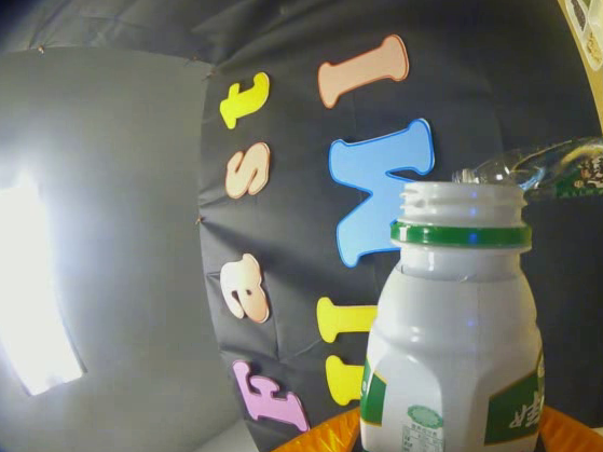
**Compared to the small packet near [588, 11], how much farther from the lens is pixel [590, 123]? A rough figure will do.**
Approximately 22 cm.

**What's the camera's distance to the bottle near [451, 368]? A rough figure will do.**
Approximately 7 cm.

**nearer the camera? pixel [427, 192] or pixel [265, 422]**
Pixel [427, 192].

